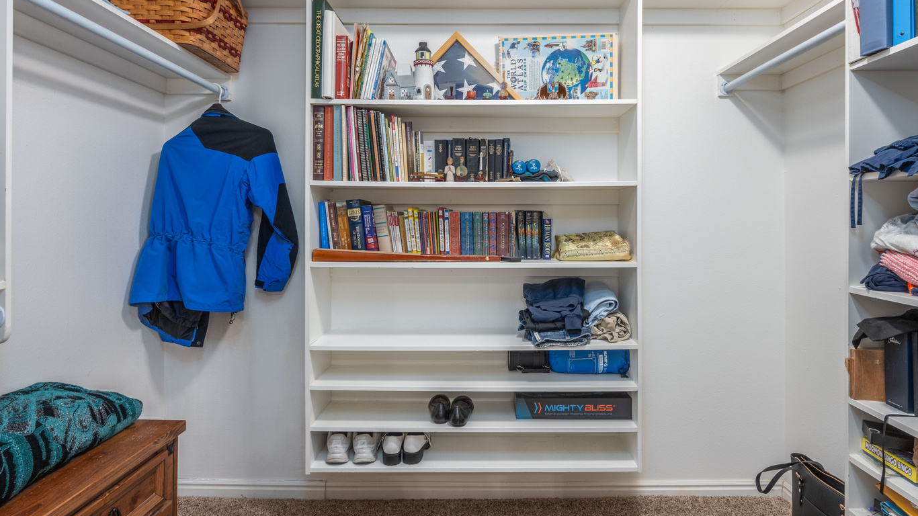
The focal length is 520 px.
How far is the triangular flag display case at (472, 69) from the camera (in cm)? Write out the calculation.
Edges: (453, 33), (518, 98)
True size ≈ 38.0 cm
Apparent size = √((518 - 453)² + (98 - 33)²) = 92 px
Depth = focal length · true size / apparent size = 520 · 38.0 / 92 = 214.8 cm
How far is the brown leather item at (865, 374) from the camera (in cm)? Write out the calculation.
Edges: (865, 347), (865, 400)
True size ≈ 14.7 cm
Apparent size = 400 - 347 = 53 px
Depth = focal length · true size / apparent size = 520 · 14.7 / 53 = 144.2 cm
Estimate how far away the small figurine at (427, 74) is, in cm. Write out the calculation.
Edges: (421, 41), (427, 99)
True size ≈ 23.0 cm
Apparent size = √((427 - 421)² + (99 - 41)²) = 58 px
Depth = focal length · true size / apparent size = 520 · 23.0 / 58 = 206.2 cm
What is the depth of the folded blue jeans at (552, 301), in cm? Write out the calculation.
Edges: (519, 312), (582, 312)
True size ≈ 25.3 cm
Apparent size = 582 - 519 = 63 px
Depth = focal length · true size / apparent size = 520 · 25.3 / 63 = 208.8 cm
